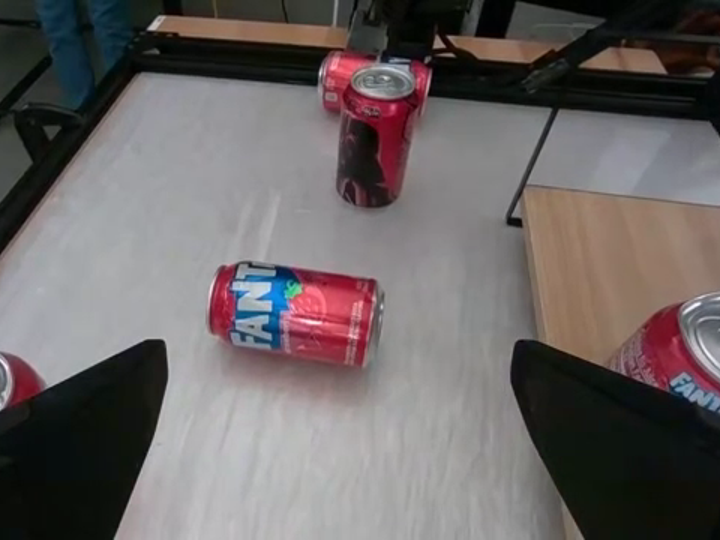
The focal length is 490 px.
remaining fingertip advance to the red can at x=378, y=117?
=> Approx. 12.6 in.
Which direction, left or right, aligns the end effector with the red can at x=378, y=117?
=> Right for the red can at x=378, y=117.
